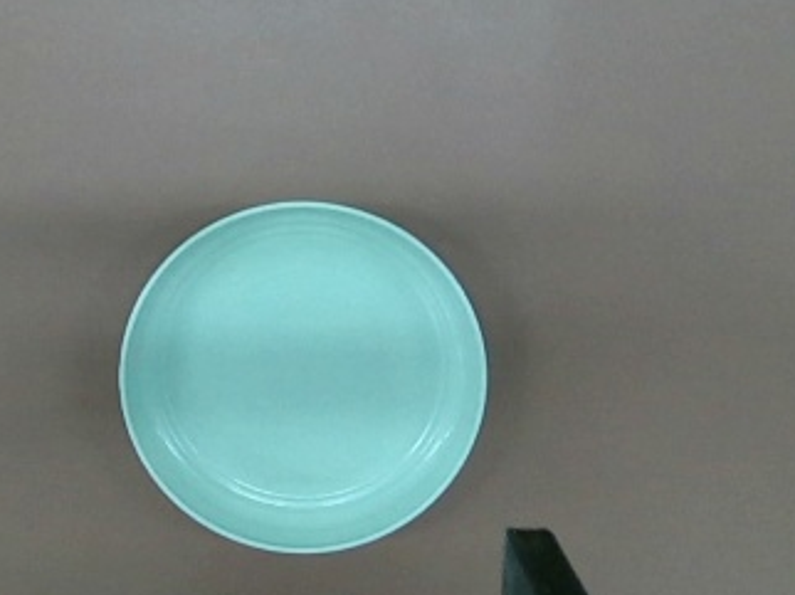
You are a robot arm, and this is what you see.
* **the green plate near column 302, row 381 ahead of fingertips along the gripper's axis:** 37 centimeters
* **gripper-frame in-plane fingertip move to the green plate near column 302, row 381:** Right: 2 centimeters and down: 8 centimeters
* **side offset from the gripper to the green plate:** Right: 2 centimeters
